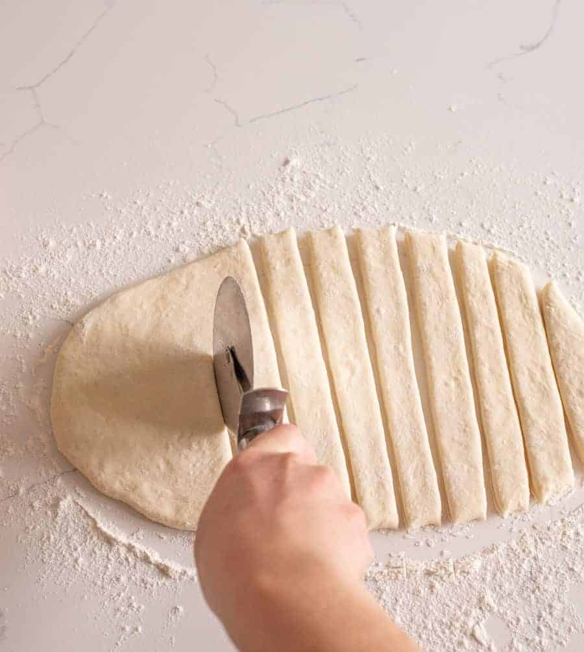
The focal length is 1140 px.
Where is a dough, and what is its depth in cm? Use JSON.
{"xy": [399, 375], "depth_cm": 72.4}
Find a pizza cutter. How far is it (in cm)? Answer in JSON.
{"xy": [241, 370], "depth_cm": 66.1}
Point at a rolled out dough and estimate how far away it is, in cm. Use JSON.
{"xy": [353, 375], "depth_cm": 71.9}
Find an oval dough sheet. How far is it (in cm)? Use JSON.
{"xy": [154, 389], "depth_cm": 71.2}
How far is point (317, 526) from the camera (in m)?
0.505
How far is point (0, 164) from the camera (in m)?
0.773
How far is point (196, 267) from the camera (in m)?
0.737
